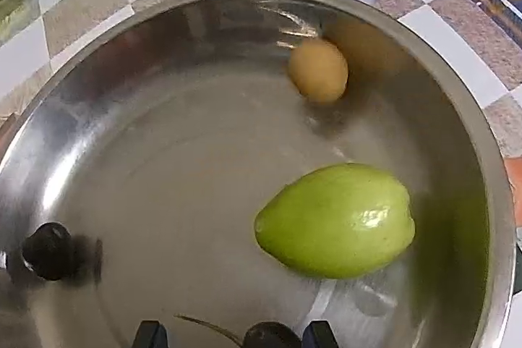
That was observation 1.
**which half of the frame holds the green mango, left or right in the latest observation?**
right

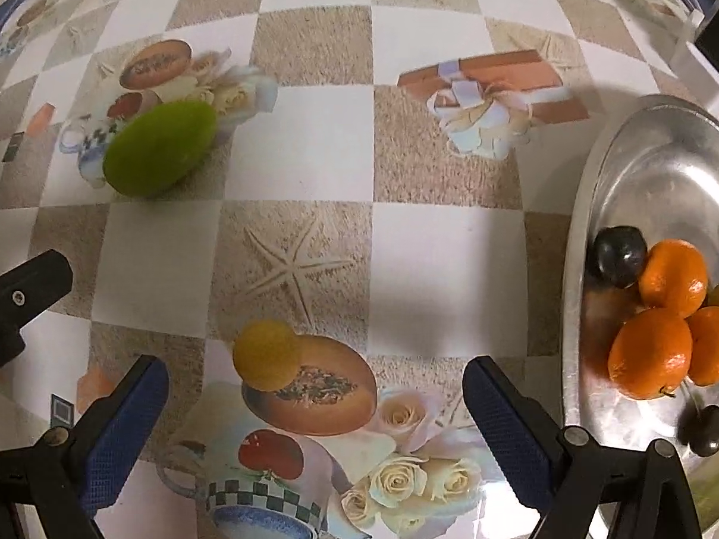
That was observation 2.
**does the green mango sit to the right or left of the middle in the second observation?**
left

